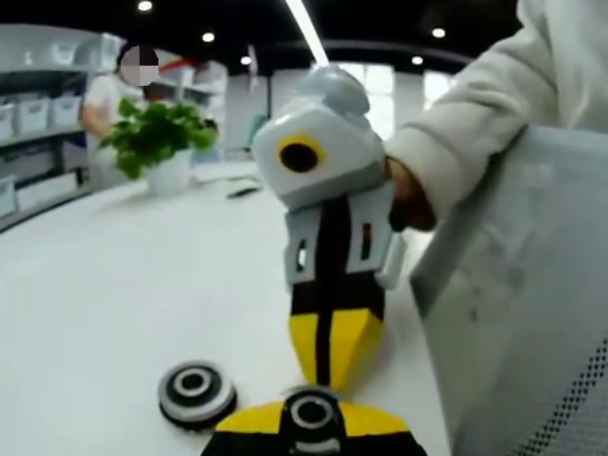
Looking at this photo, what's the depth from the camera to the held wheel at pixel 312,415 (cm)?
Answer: 10.4 cm.
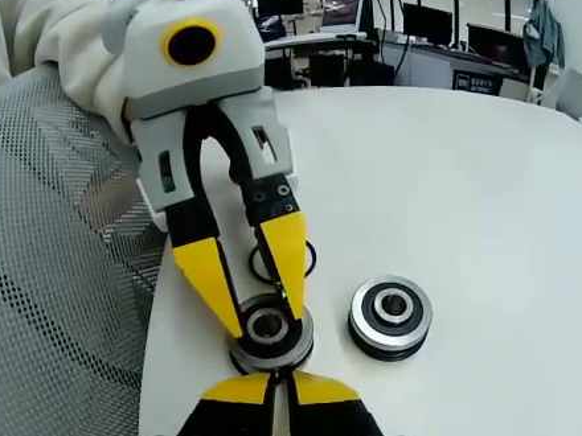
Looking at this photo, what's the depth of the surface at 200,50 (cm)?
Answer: 11.1 cm.
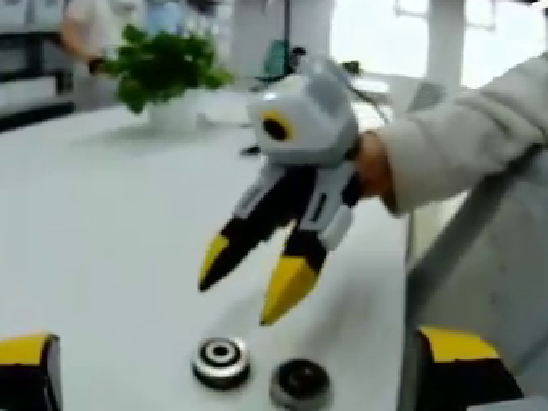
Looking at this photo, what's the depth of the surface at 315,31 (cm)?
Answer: 461.2 cm.
